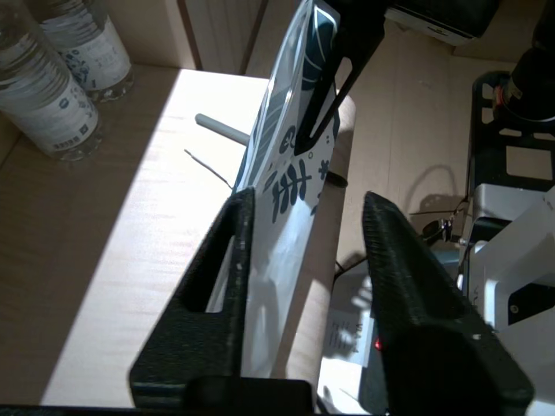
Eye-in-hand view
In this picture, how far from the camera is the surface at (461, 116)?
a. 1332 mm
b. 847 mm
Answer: a
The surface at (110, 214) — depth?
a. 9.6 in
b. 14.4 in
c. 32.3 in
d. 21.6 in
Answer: b
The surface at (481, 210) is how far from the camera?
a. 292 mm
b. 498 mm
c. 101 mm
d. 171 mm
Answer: b
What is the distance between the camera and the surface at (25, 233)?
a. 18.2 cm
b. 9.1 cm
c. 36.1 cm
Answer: c
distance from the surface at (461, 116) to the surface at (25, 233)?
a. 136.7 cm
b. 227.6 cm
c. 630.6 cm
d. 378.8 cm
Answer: a
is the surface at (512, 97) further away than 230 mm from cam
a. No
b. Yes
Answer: b
